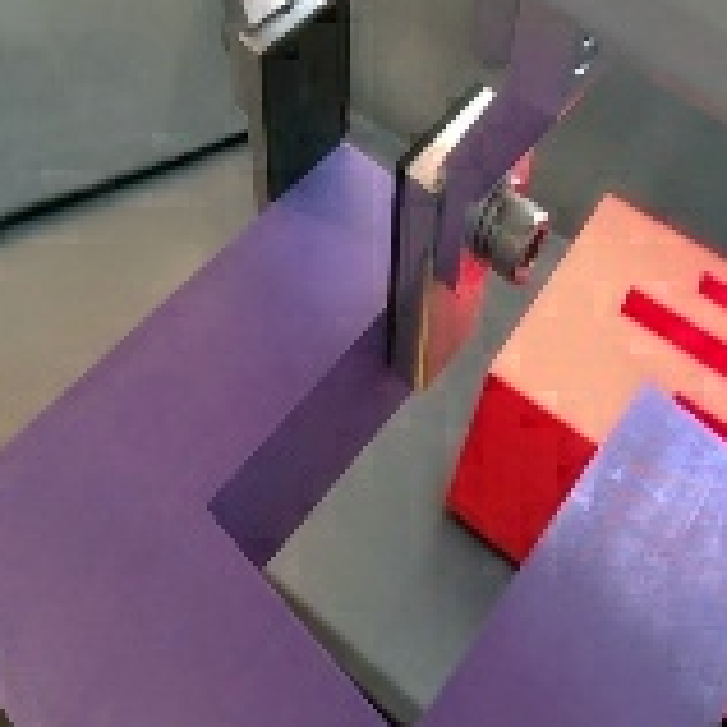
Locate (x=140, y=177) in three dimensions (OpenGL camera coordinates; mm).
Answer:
(-127, 79, -408)

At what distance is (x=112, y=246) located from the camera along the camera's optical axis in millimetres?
351

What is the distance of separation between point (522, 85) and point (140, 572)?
0.113m

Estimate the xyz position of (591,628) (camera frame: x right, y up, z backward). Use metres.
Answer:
(0.046, -0.041, -0.146)

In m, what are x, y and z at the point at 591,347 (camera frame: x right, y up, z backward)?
(0.094, 0.005, -0.302)

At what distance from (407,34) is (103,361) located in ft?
1.437

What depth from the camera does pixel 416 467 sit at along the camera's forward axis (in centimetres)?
30.7

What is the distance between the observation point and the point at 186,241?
37.6 cm

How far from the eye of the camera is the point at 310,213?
0.204 meters

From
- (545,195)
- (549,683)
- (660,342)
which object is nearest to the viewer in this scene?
(549,683)

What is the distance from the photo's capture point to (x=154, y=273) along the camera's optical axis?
0.346 m

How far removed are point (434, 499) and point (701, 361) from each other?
0.153 m

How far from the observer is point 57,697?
0.133 meters

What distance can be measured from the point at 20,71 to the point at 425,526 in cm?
25.9

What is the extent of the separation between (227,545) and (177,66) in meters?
0.346

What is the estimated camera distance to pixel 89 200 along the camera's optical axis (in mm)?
373

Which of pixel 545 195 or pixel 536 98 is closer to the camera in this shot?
pixel 536 98

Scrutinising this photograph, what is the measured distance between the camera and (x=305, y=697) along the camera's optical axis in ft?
0.451

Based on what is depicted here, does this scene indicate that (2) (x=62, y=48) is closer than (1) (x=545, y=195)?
Yes

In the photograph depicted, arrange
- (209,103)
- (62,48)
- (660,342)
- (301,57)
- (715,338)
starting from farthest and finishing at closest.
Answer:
(209,103) > (62,48) > (715,338) > (660,342) > (301,57)

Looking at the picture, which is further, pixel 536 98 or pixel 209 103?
pixel 209 103

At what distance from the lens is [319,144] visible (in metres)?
0.211

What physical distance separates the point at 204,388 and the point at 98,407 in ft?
0.084
